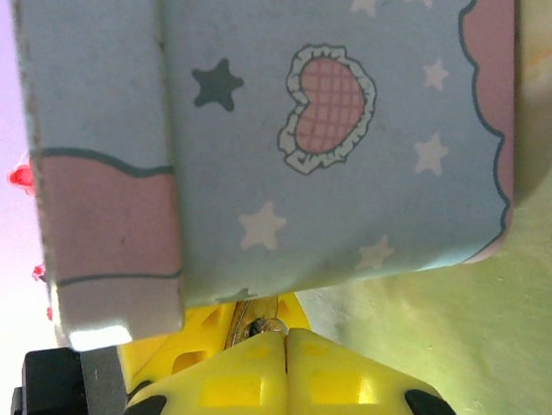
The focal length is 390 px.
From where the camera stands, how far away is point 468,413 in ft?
0.292

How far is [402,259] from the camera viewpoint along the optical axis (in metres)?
0.067

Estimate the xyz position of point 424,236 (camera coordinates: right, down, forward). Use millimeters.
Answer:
(26, 5, 66)

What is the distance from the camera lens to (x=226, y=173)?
0.055 m

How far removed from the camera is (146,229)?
0.168 feet

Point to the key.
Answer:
[256, 328]

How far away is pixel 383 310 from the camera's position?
119mm

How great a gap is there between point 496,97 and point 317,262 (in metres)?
0.042

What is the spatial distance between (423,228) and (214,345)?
0.062 metres

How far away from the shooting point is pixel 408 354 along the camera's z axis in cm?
10.9

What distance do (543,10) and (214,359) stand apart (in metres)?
0.085

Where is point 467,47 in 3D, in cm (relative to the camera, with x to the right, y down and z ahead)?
(3.2, -2.6, 6.2)

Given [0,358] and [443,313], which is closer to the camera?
[443,313]

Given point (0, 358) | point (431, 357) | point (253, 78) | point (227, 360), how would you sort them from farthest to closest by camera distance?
point (0, 358) > point (431, 357) > point (227, 360) > point (253, 78)

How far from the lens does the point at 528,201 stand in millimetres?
69

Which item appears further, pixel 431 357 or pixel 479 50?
pixel 431 357

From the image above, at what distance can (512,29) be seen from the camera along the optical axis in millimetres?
65
